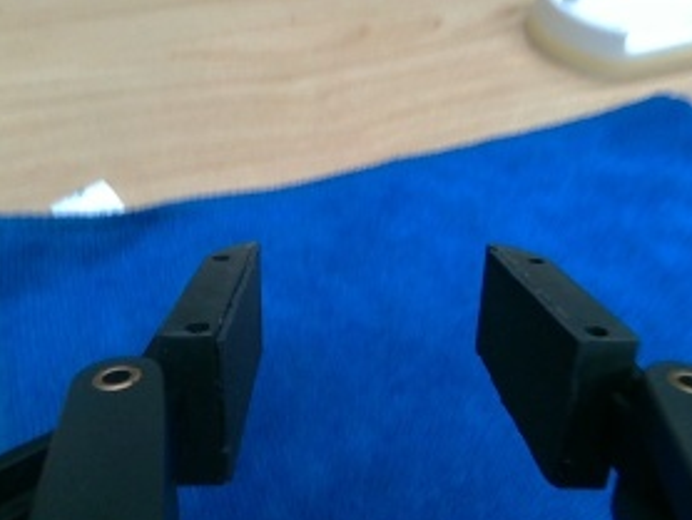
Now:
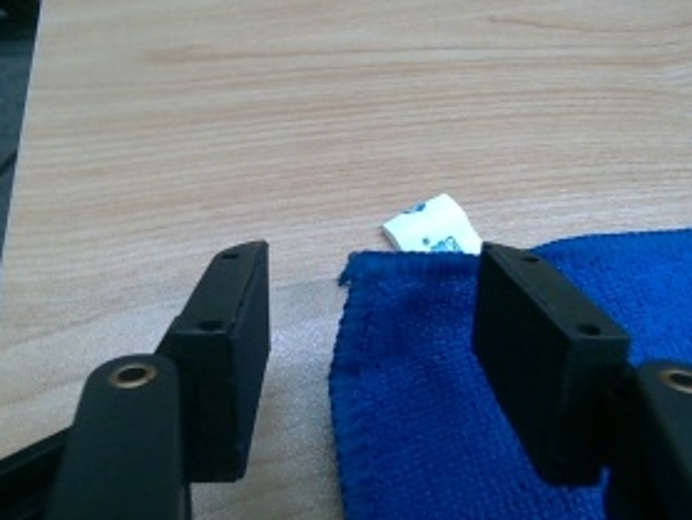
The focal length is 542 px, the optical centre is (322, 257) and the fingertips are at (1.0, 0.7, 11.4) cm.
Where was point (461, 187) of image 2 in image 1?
[121, 176]
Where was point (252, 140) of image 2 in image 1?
out of view
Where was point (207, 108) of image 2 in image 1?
out of view
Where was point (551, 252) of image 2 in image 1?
[169, 213]
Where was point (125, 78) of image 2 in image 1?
out of view
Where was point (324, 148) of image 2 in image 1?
[18, 158]
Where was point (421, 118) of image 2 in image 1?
[101, 130]
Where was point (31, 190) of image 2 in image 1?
out of view
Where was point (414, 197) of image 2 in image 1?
[80, 185]
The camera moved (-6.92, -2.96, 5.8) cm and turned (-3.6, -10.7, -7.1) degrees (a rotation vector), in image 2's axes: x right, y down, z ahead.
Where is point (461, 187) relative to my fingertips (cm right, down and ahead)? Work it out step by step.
Match in image 1: (121, 176)
Lens distortion: small
Corrected for the turn = (121, 176) rotated by (3.6, 10.7, 7.1) degrees = (241, 128)
Shift in x = 241 - 461 = -220 px
Pixels from centre = 241 - 322 = -81 px
Depth = (focal length · move right - pixels from centre · move ahead) / shift = (542 · (-6.92) - (-81) · 5.8) / (-220) = (-3750.64 - (-469.8)) / (-220) = -3280.84 / (-220) = 14.9 cm
Right of the camera = (x - centre x) · depth / focal length = (461 - 322) · 14.9 / 542 = 3.8 cm
Down from the camera = (y - centre y) · depth / focal length = (187 - 257) · 14.9 / 542 = -1.9 cm
From the fingertips = (right, down, depth) - fingertips = (3.8, -1.9, 14.9) - (1.0, 0.7, 11.4) = (2.8, -2.6, 3.5) cm
Between the fingers? no
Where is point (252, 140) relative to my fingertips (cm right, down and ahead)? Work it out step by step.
Match in image 1: out of view, so can't triangulate
Depth by eye ≈ 15.7 cm
Right of the camera = (x - centre x) · depth / focal length = (252 - 322) · 15.7 / 542 = -2.0 cm
Down from the camera = (y - centre y) · depth / focal length = (140 - 257) · 15.7 / 542 = -3.4 cm
From the fingertips = (right, down, depth) - fingertips = (-2.0, -3.4, 15.7) - (1.0, 0.7, 11.4) = (-3.0, -4.1, 4.3) cm
Between the fingers? no
